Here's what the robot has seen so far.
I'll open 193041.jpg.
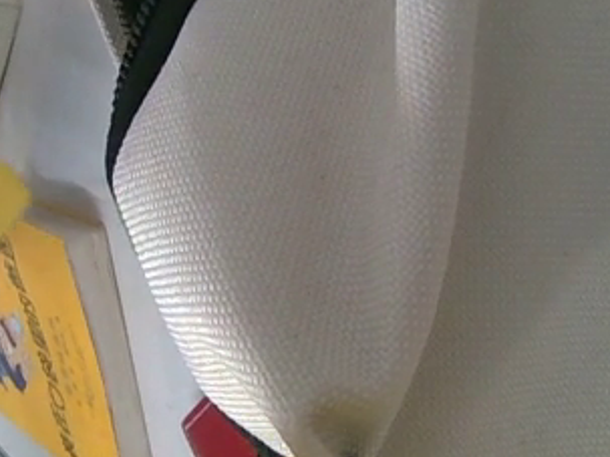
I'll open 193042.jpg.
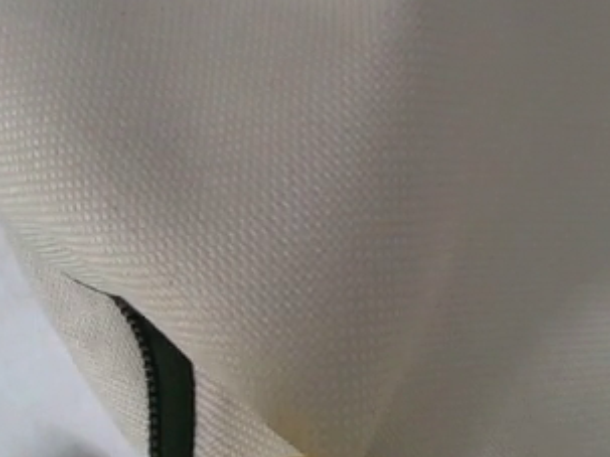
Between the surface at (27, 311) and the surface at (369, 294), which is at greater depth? surface at (27, 311)
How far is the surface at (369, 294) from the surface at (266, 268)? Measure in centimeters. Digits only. 1.3
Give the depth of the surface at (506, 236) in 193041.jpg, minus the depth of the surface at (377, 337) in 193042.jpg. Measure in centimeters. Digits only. 7.1
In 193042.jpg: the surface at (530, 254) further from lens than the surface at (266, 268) yes
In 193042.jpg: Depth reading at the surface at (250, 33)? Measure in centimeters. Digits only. 10.0
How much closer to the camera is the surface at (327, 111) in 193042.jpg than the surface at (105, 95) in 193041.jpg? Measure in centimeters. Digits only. 19.4
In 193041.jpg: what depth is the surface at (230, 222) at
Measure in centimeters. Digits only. 9.7
